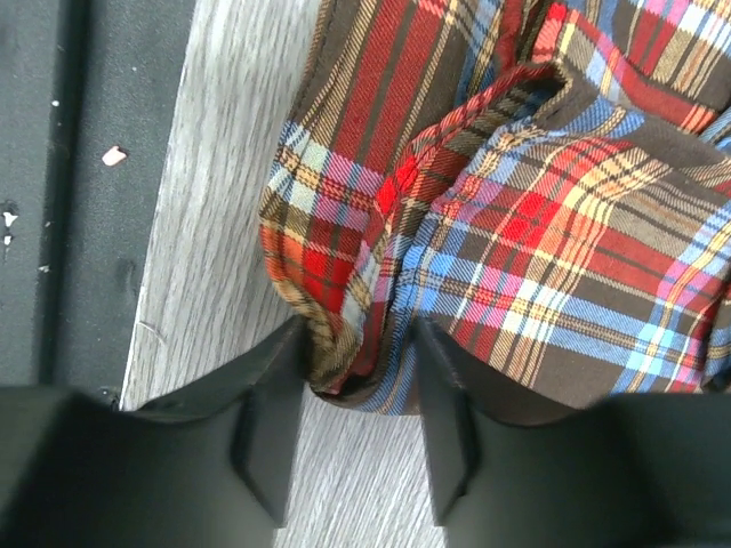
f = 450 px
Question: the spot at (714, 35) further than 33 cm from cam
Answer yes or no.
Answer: No.

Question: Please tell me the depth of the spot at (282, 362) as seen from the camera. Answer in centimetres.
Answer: About 11.2 cm.

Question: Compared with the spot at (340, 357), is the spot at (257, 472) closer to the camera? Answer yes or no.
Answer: Yes.

